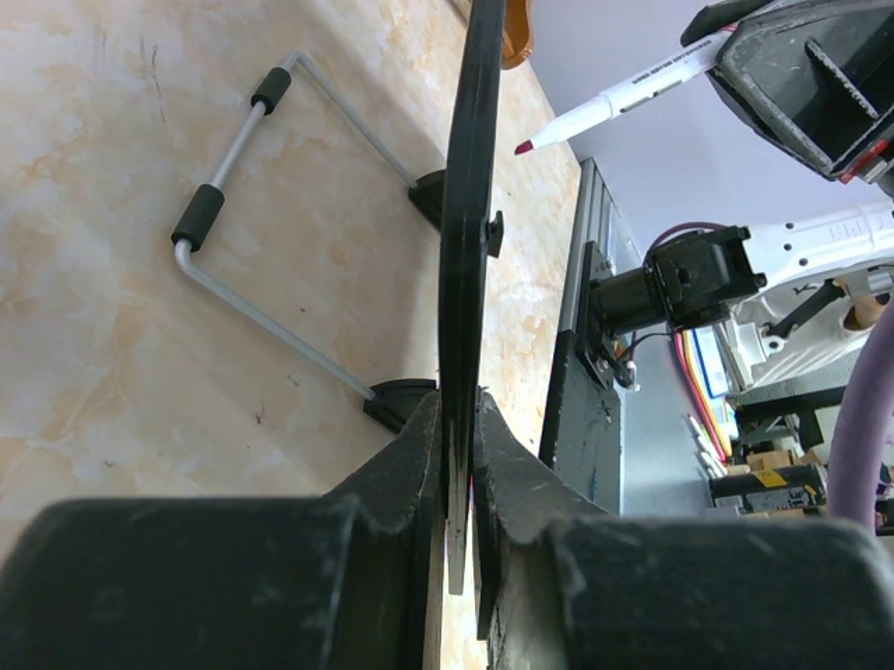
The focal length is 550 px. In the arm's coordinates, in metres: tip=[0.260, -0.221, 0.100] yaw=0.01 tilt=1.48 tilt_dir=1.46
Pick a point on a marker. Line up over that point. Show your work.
Marker: pixel (696, 59)
Spot straight below the gripper: (257, 467)
Gap right in the image: about 0.024 m
Gap up in the image: about 0.115 m
Image right, in the arm's axes = (cos(yaw), sin(yaw)) = (cos(0.01), sin(0.01)) = (1.000, 0.010)
Image up, in the arm's axes = (-sin(yaw), cos(yaw)) = (-0.010, 1.000)
Move = gap right * image right + gap up * image up = 0.024 * (1.000, 0.010) + 0.115 * (-0.010, 1.000) = (0.023, 0.115) m
Goal = tip + move = (0.260, -0.221) + (0.023, 0.115) = (0.283, -0.106) m
Distance to move = sqrt(0.023^2 + 0.115^2) = 0.117 m
Lined up already (within 0.02 m)? 0.117 >= 0.02, so no
